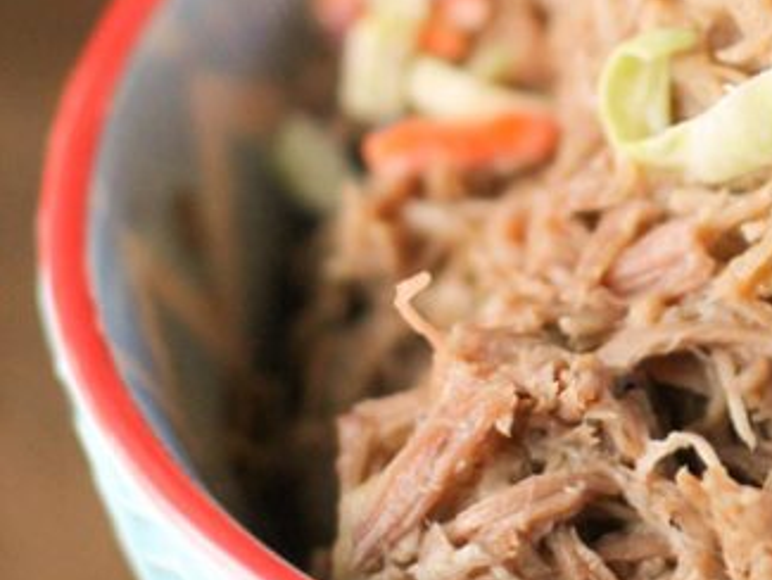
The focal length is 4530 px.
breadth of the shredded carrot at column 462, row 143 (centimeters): 0.4
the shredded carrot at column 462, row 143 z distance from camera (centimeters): 38.8
